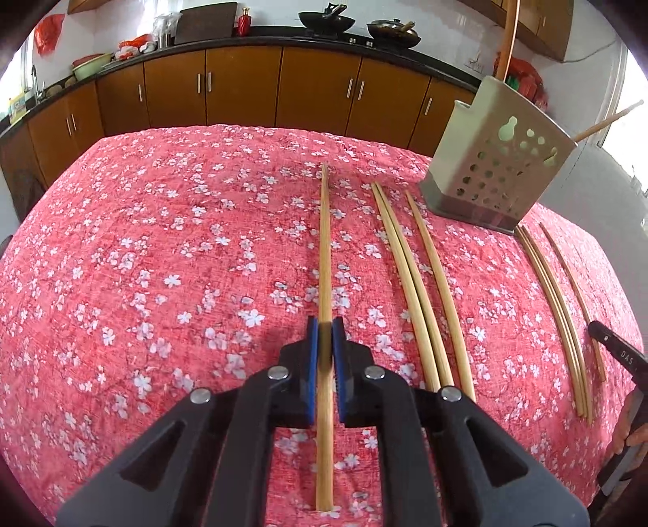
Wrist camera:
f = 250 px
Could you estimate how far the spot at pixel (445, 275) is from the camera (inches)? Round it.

7 in

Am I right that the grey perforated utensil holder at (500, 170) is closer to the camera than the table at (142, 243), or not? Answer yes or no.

no

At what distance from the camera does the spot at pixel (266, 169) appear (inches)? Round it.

9 in

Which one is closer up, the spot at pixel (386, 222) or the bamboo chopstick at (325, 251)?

the bamboo chopstick at (325, 251)

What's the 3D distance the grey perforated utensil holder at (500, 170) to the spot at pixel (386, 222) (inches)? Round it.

5 in

